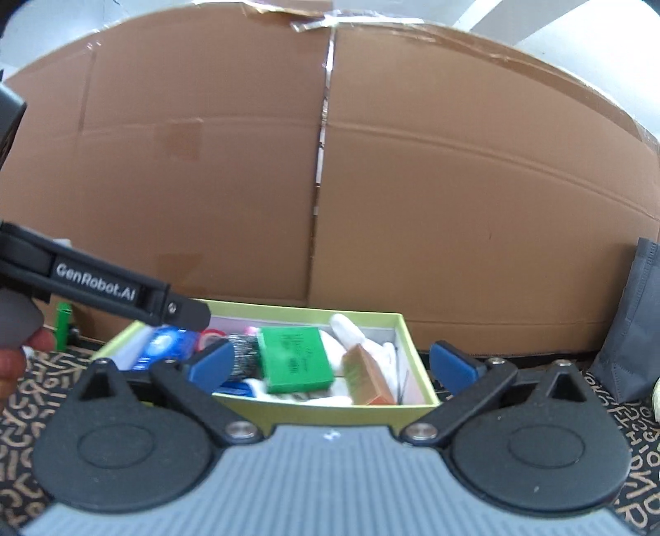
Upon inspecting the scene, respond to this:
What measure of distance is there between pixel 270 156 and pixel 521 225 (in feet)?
1.003

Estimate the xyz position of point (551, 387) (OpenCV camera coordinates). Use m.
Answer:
(0.061, 0.033, 0.064)

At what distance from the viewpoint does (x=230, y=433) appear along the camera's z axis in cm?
5.4

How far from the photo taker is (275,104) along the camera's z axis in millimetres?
293

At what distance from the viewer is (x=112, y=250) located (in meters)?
0.324

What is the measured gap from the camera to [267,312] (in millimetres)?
327

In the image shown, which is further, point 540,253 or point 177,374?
point 540,253

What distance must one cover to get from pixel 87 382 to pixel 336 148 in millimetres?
301

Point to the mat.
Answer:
[635,433]

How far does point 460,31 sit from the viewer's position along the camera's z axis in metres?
0.263

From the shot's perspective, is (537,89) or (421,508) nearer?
(421,508)

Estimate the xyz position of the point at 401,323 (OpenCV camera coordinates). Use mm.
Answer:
(73, 57, 308)

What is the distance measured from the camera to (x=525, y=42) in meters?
0.908

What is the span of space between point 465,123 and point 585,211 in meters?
0.224

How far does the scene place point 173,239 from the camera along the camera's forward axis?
1.072ft

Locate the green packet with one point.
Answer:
(295, 359)

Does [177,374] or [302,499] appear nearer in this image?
[302,499]

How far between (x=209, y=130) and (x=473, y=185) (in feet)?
0.989

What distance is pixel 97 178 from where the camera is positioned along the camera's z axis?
29.8 centimetres
